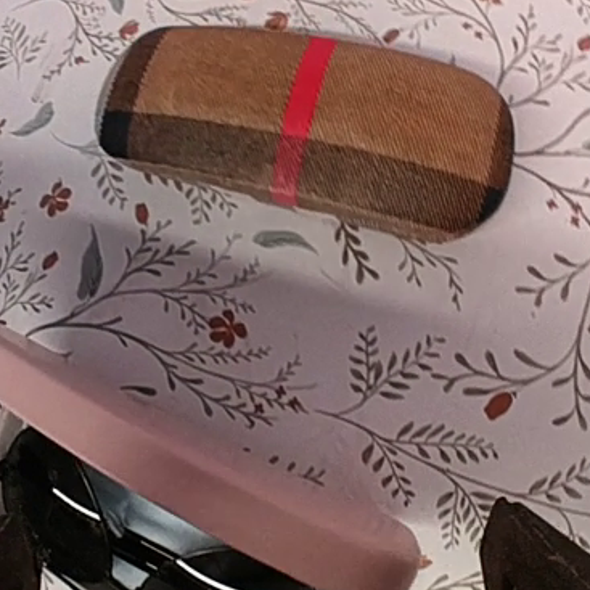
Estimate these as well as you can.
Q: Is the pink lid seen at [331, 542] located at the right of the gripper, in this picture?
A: yes
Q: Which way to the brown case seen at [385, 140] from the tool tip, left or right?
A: right
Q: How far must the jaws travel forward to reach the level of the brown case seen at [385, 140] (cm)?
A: 10.3 centimetres
